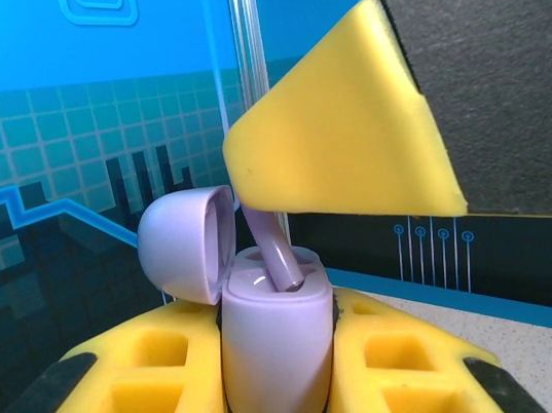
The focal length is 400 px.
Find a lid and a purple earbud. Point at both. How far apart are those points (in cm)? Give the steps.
Lid: at (185, 243), depth ≈ 6.9 cm
Purple earbud: at (276, 253), depth ≈ 7.5 cm
Gap in the image plane ≈ 1.6 cm
Depth gap = 7.5 − 6.9 = 0.6 cm
Distance = √(gap in the image plane² + depth gap²) = √(1.6² + 0.6²) = 1.7 cm
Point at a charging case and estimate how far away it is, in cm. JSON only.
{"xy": [276, 335], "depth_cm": 6.7}
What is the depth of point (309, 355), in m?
0.068
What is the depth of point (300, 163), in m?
0.066
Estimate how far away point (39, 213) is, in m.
0.482
